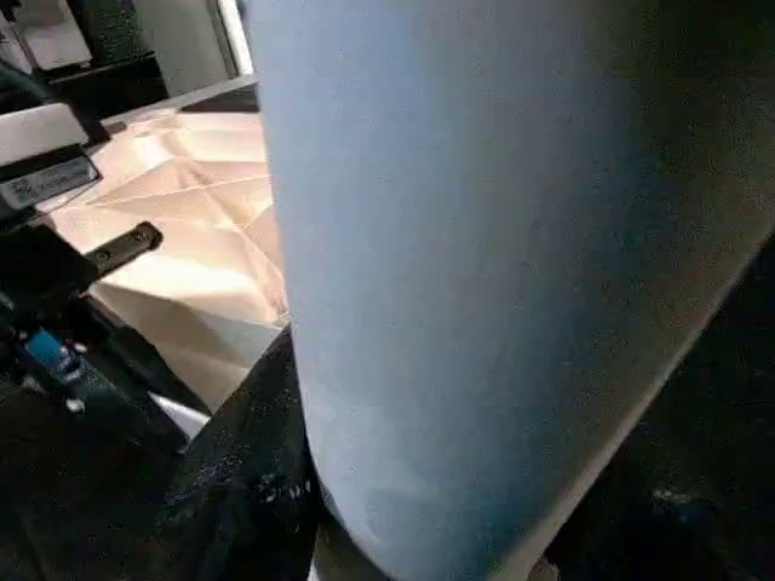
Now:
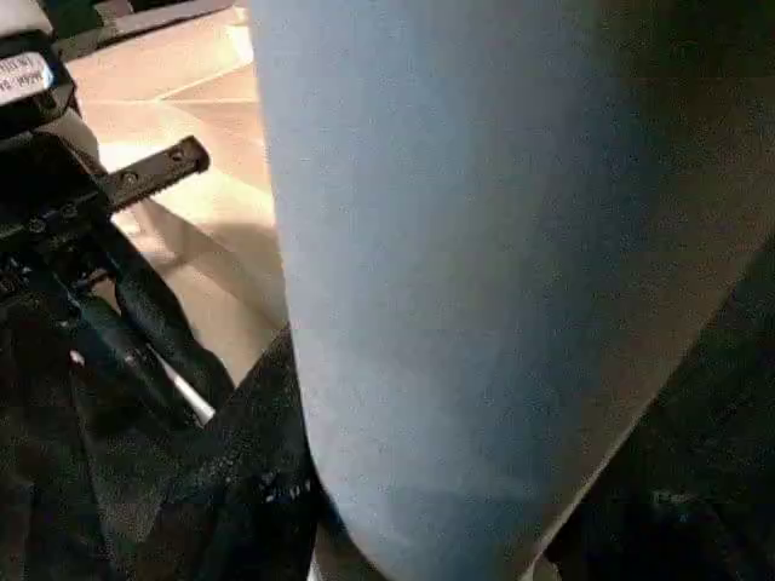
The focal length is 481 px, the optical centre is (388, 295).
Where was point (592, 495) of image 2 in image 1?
on the gripper
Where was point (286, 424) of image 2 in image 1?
on the gripper
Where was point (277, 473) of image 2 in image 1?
on the gripper
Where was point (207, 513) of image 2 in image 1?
on the gripper
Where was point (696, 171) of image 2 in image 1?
on the gripper
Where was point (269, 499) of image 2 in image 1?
on the gripper
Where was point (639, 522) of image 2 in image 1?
on the gripper
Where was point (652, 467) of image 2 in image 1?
on the gripper
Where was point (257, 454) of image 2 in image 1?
on the gripper
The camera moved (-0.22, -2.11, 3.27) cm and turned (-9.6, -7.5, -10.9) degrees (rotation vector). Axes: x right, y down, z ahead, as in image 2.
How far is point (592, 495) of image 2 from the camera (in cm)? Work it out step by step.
In image 1: it moves with the camera, so can't triangulate
Estimated depth: about 7.3 cm
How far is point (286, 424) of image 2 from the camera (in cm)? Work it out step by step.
In image 1: it moves with the camera, so can't triangulate
Estimated depth: about 7.6 cm
